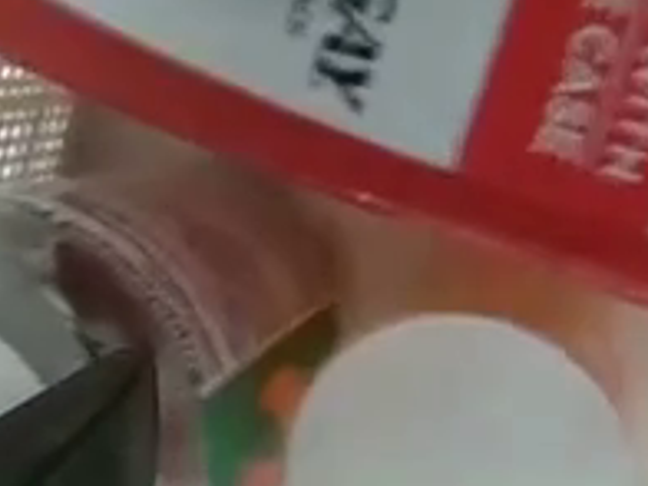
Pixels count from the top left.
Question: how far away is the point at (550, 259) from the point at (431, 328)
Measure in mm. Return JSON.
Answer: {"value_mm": 22}

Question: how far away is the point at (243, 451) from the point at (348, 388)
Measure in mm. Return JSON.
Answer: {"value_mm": 18}

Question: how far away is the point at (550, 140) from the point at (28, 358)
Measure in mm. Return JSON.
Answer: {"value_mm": 61}

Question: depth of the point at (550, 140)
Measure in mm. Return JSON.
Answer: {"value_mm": 107}

